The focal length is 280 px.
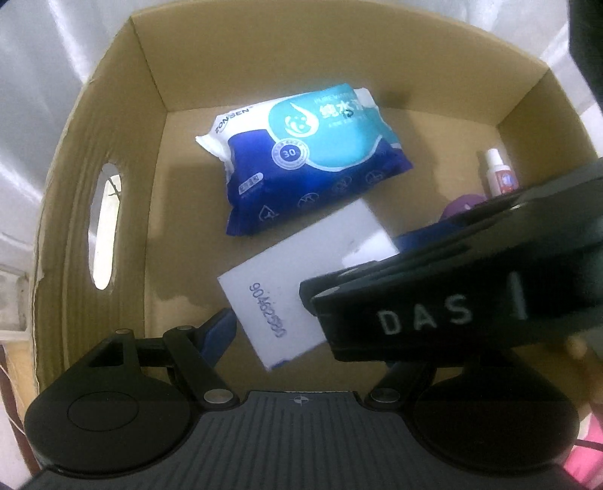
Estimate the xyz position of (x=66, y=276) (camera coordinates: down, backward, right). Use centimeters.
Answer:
(0.7, -9.1, -10.0)

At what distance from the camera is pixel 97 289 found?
0.12 m

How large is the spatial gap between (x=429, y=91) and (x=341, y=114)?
11.1 centimetres

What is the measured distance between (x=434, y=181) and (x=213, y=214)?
7.32 inches

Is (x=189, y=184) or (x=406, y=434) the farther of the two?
(x=189, y=184)

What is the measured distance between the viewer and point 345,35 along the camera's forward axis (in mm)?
135

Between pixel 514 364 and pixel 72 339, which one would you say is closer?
pixel 514 364

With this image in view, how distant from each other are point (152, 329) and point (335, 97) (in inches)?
8.00

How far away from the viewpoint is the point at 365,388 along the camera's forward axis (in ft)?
0.60

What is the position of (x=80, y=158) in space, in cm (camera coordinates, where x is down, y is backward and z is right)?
(-4.8, -9.6, -10.2)

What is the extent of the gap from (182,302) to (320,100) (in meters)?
0.16

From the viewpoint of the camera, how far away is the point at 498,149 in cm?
23.7

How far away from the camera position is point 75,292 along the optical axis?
9.8 centimetres

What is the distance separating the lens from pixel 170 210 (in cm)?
19.2

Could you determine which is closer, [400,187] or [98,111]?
[98,111]

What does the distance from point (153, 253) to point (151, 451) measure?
16.9 centimetres

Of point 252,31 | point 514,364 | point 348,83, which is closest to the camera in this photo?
point 514,364

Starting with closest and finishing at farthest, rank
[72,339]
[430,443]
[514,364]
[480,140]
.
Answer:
1. [430,443]
2. [514,364]
3. [72,339]
4. [480,140]

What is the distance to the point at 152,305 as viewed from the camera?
0.595 ft

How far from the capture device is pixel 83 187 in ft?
0.34

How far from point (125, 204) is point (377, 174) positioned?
16.3 cm

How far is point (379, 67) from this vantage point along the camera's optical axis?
165 millimetres

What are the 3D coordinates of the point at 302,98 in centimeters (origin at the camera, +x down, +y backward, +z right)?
(-10.4, -15.9, 0.3)
